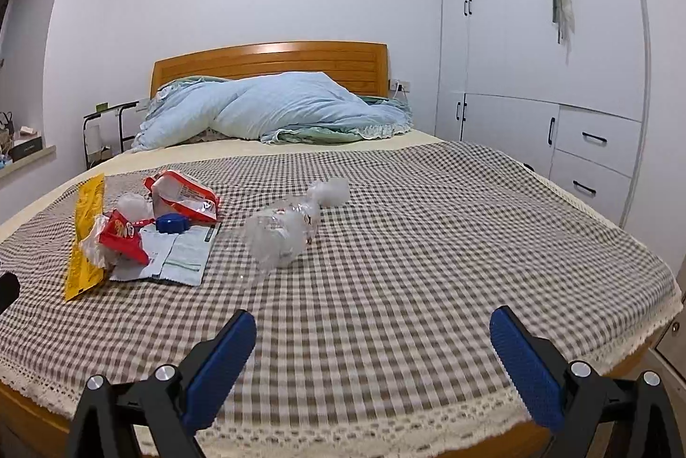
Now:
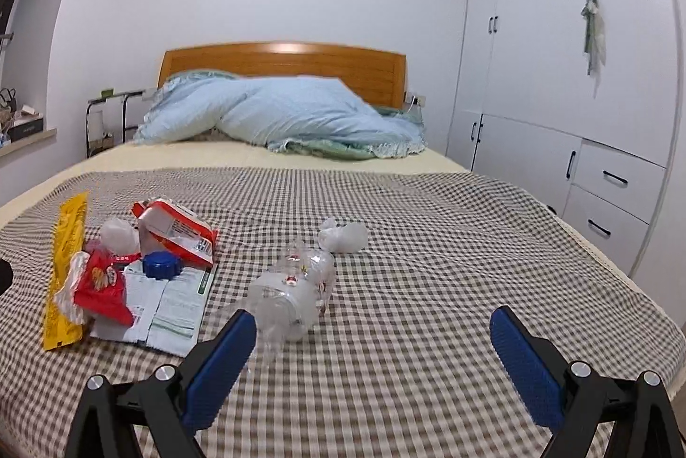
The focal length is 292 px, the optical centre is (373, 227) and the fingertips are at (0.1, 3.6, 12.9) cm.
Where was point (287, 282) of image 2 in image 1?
[277, 212]
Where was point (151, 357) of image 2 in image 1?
[163, 288]
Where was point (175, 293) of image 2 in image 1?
[184, 242]
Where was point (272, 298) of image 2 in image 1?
[266, 230]
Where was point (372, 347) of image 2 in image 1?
[352, 267]
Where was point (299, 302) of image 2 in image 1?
[289, 234]
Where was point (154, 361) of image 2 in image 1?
[165, 290]
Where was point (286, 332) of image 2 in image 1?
[277, 261]
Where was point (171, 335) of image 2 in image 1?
[181, 269]
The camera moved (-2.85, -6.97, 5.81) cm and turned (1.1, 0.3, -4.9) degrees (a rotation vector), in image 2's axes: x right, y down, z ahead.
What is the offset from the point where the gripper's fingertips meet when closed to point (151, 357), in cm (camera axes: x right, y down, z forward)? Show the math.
In image 1: (163, 288)
Lens distortion: too large to triangulate
Depth by eye ≈ 19.1 cm
Right of the camera ≈ -20.5 cm
Down from the camera ≈ 12.1 cm
From the fingertips = (right, down, depth) − fingertips = (-20.5, 12.1, 19.1) − (0.1, 3.6, 12.9) = (-20.6, 8.5, 6.2) cm
Is that point where the fingertips would close? no
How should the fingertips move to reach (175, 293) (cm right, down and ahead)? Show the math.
In image 1: (184, 242)
Lens distortion: too large to triangulate
Depth by eye ≈ 26.6 cm
Right of the camera ≈ -22.2 cm
Down from the camera ≈ 7.4 cm
From the fingertips = (right, down, depth) − fingertips = (-22.2, 7.4, 26.6) − (0.1, 3.6, 12.9) = (-22.3, 3.8, 13.7) cm
Is that point where the fingertips would close? no
